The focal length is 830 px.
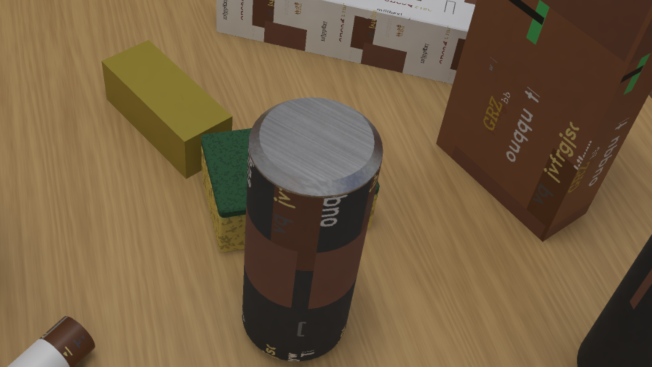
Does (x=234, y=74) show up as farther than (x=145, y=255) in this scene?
Yes

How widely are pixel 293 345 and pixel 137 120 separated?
180 mm

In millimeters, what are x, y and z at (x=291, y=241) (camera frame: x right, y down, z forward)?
(-14, 23, 331)

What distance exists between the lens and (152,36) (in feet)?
1.824

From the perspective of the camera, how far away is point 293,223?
12.68 inches

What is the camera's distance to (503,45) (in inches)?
16.94

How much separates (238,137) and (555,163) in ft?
0.559

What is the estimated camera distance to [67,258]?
434 mm

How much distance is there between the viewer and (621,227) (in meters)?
0.485

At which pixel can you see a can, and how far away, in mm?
(305,223), 321 mm

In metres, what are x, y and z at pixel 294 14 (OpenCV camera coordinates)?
(-0.021, -0.110, 0.539)

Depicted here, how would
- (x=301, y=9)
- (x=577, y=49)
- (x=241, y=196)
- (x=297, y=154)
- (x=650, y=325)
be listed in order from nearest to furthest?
(x=297, y=154) < (x=650, y=325) < (x=577, y=49) < (x=241, y=196) < (x=301, y=9)

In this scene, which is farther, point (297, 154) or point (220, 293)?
point (220, 293)

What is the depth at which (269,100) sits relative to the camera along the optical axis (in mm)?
527

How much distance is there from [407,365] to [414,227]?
8.8 centimetres

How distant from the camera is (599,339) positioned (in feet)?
1.282

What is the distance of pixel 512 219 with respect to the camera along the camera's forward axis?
48.1cm

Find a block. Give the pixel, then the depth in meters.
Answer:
[164, 104], 0.471 meters

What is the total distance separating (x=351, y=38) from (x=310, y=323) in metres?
0.231
